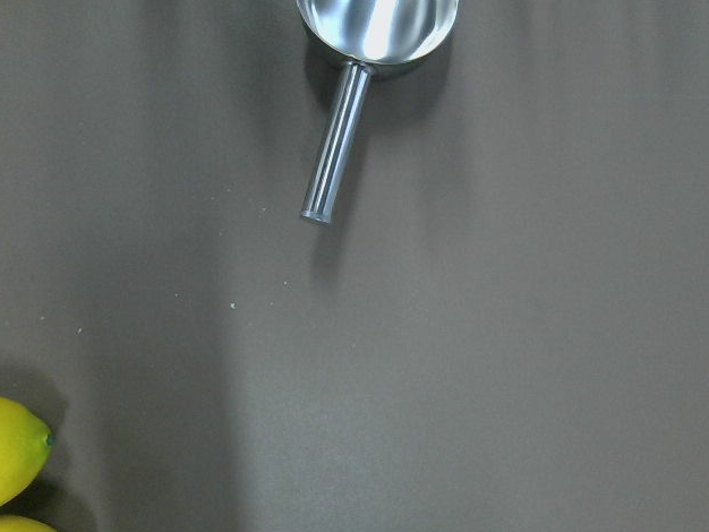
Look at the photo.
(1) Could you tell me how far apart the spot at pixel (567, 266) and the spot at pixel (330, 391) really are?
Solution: roughly 0.181 metres
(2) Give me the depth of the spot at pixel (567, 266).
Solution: roughly 0.354 metres
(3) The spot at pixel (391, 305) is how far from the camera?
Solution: roughly 0.347 metres
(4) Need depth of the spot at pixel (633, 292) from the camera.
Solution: roughly 0.357 metres
